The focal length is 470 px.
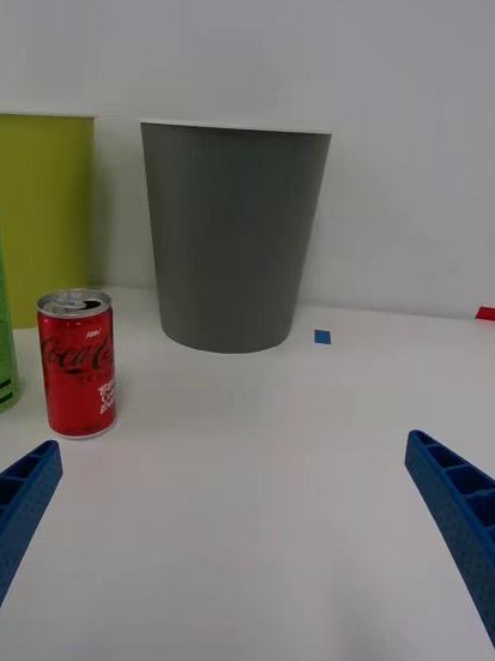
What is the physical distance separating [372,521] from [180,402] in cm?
18.8

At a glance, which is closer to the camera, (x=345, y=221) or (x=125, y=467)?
(x=125, y=467)

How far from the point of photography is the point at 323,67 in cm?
54.6

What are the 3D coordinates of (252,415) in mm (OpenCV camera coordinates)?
(4, 73, 411)

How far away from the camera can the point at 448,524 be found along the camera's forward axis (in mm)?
119

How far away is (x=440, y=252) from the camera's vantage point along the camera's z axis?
0.633 meters

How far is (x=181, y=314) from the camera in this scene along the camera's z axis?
511mm

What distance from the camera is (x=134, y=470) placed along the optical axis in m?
0.335

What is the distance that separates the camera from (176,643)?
23.0 cm

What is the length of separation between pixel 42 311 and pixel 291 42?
1.432 ft

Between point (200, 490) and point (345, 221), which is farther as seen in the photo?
point (345, 221)

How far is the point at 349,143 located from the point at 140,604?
536mm

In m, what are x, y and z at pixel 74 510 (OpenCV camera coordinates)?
(-0.110, 0.114, 0.298)

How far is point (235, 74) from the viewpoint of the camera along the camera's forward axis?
1.822 ft

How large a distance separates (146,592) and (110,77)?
1.842 feet

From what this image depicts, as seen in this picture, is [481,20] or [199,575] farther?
[481,20]

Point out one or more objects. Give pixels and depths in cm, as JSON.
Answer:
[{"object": "gray bin", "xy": [236, 240], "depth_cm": 45.5}, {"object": "small red can", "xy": [77, 364], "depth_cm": 33.0}, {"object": "light green bin", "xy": [32, 205], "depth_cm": 47.7}]

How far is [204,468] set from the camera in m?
0.344
